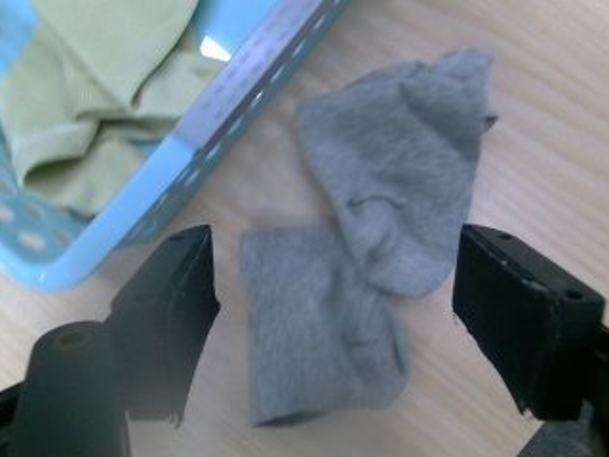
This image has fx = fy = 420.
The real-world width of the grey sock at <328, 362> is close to 66 mm.
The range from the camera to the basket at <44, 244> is 143 mm.
